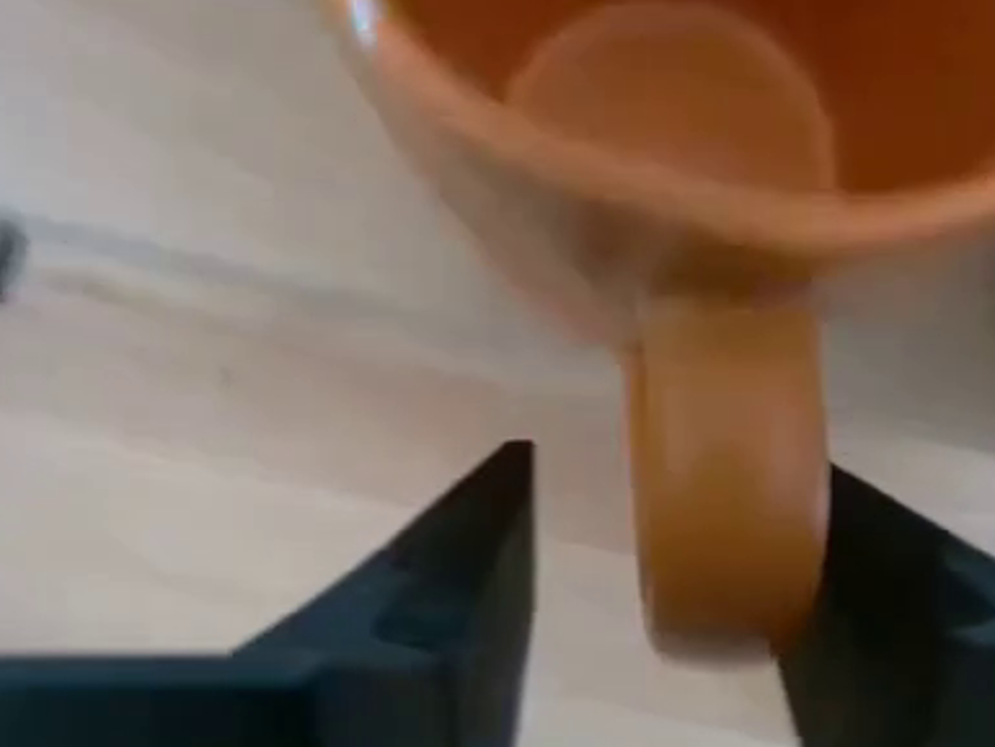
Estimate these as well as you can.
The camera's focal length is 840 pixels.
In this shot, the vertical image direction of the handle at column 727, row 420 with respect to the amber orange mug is down.
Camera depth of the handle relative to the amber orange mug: closer.
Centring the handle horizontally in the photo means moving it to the left.
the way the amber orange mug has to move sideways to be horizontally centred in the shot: left.
